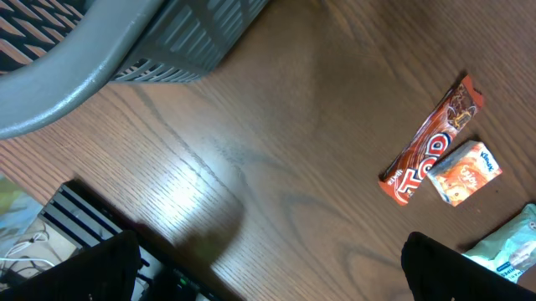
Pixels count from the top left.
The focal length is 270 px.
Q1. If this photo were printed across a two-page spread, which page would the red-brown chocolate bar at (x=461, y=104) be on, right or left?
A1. Right

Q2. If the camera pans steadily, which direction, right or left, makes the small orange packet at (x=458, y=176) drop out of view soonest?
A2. Left

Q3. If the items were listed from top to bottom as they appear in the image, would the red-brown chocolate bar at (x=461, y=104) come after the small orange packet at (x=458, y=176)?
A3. No

